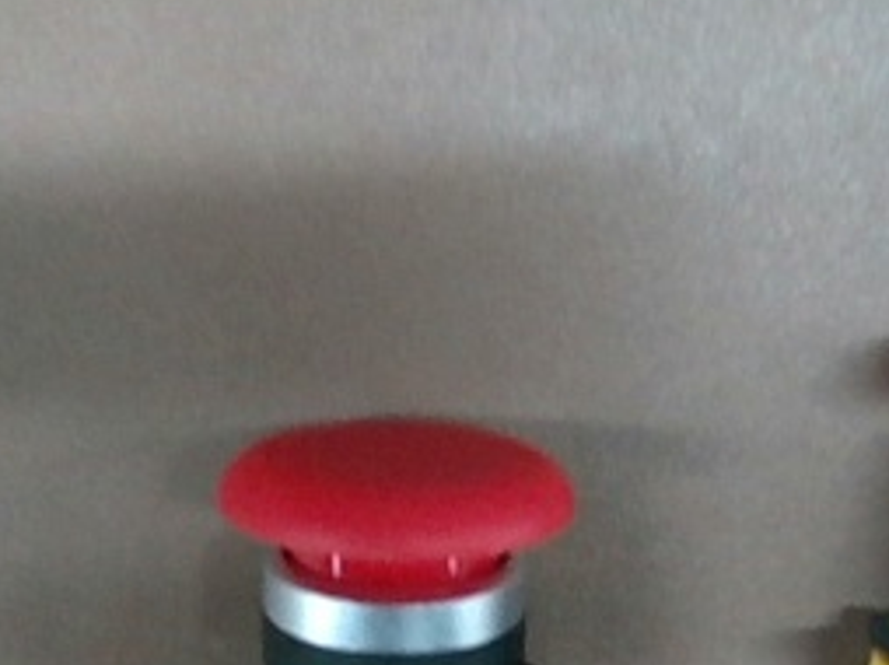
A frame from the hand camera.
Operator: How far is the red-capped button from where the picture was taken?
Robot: Maybe 140 mm.
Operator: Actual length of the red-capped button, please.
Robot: 37 mm end to end.
